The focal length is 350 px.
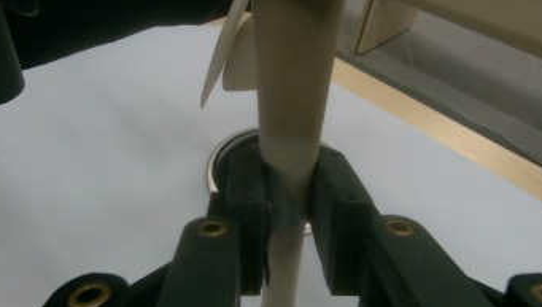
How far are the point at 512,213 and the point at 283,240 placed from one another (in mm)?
363

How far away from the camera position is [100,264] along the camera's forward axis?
268 mm

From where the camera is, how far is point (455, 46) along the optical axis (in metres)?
2.083

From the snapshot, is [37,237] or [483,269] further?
[483,269]

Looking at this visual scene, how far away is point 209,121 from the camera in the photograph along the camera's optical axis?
39.5cm

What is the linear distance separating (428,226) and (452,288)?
312mm

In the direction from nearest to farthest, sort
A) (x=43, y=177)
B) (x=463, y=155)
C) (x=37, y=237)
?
(x=37, y=237) → (x=43, y=177) → (x=463, y=155)

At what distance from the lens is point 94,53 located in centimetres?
45.2

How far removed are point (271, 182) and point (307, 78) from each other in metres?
0.030

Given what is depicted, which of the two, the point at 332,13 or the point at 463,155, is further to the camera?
the point at 463,155

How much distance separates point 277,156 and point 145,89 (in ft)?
1.225

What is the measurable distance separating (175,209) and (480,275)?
0.902 feet

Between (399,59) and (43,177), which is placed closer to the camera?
(43,177)

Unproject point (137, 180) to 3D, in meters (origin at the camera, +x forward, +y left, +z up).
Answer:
(0.327, 0.129, -0.026)

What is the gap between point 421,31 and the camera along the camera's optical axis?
218.5 cm

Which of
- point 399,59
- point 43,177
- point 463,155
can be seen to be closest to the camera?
point 43,177

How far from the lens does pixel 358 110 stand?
451 millimetres

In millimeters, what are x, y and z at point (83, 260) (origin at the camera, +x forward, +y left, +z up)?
(269, 150, -85)

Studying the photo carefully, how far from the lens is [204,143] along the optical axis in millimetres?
370

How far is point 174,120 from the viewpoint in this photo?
1.276 feet

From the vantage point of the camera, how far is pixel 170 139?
36.8 cm

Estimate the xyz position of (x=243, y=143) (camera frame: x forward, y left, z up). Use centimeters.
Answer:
(36.5, 2.9, 1.0)

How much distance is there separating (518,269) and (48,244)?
407 millimetres
